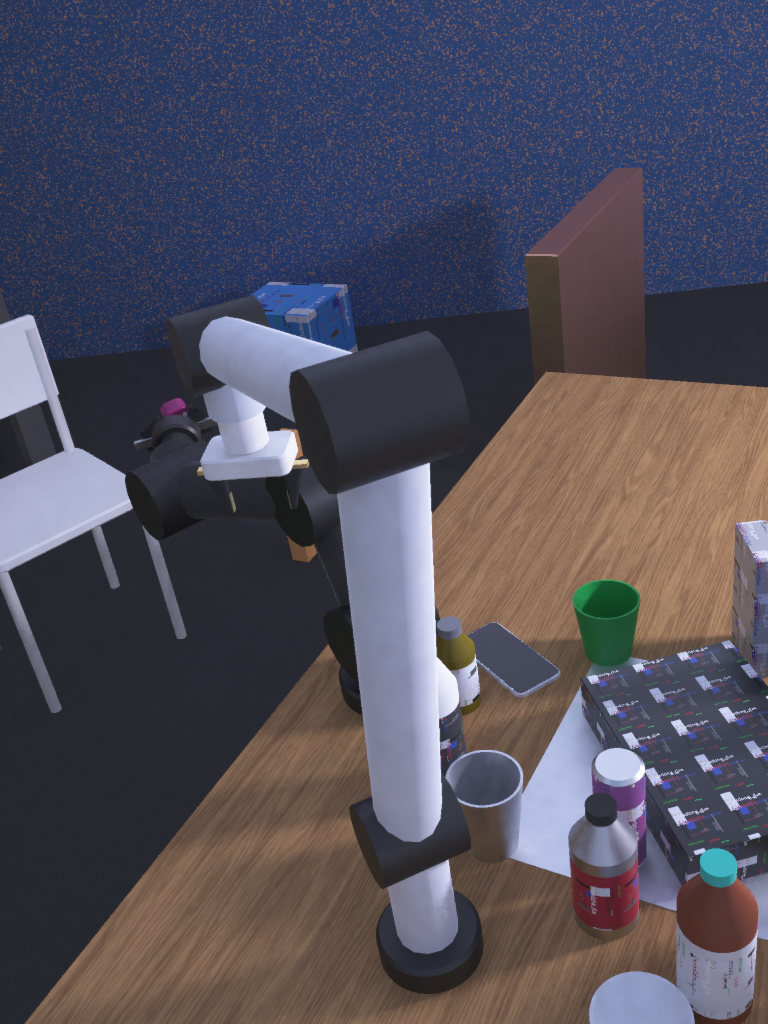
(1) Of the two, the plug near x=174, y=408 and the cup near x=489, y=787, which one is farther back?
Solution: the plug
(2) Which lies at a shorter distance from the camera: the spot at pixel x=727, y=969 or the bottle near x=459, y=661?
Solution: the spot at pixel x=727, y=969
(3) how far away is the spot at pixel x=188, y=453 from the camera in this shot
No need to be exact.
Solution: 1.5 meters
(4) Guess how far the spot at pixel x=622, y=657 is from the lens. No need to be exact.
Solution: 1.4 meters
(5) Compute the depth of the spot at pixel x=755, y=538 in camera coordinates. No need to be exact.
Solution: 1.3 meters
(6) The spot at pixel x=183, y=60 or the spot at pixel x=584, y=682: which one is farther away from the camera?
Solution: the spot at pixel x=183, y=60
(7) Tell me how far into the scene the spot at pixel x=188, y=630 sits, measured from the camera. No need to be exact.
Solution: 2.9 meters
